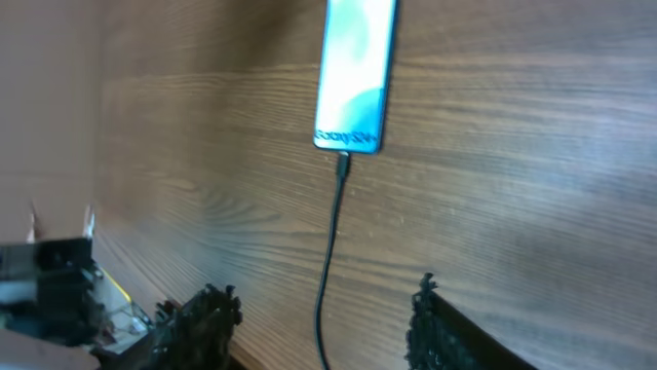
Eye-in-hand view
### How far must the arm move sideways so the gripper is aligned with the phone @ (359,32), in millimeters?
29 mm right

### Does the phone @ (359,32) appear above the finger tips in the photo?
yes

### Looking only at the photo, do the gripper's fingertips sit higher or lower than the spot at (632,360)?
higher

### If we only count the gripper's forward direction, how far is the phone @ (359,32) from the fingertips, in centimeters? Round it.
~25 cm

